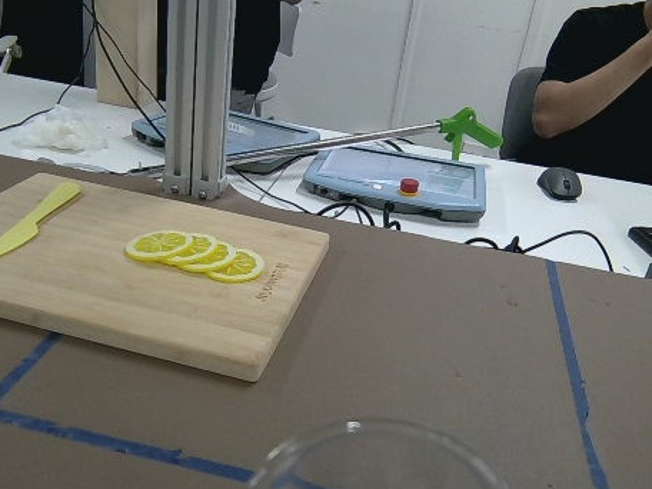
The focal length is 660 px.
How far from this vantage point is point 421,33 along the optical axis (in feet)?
8.126

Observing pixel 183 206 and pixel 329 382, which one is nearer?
pixel 329 382

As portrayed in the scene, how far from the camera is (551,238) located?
3.381 feet

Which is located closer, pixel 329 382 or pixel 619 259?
pixel 329 382

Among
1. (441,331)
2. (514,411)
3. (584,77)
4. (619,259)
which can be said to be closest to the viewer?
(514,411)

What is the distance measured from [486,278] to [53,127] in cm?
82.0

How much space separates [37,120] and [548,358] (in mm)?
976

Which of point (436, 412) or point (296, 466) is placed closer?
point (296, 466)

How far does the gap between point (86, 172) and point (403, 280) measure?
0.393 meters

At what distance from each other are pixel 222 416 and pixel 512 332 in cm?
27.8

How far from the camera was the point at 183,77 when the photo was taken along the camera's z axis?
26.94 inches

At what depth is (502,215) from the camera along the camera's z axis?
109.7 cm

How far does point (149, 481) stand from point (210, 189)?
403 mm

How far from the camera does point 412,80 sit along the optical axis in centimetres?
255.4

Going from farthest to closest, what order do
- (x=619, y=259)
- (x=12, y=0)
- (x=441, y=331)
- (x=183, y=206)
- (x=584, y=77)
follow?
(x=12, y=0)
(x=584, y=77)
(x=619, y=259)
(x=183, y=206)
(x=441, y=331)

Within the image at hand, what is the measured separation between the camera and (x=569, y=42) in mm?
1559

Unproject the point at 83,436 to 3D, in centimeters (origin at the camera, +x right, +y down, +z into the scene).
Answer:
(-15.1, 12.0, 40.6)

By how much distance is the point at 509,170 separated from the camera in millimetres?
1311

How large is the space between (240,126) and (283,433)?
903 millimetres

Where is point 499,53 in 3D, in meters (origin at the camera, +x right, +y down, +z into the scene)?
(0.638, -0.702, 2.463)

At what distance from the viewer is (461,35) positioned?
8.058 feet

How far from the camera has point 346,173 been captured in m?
1.101

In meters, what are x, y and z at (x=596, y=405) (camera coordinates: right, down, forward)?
(0.206, 0.122, 0.503)
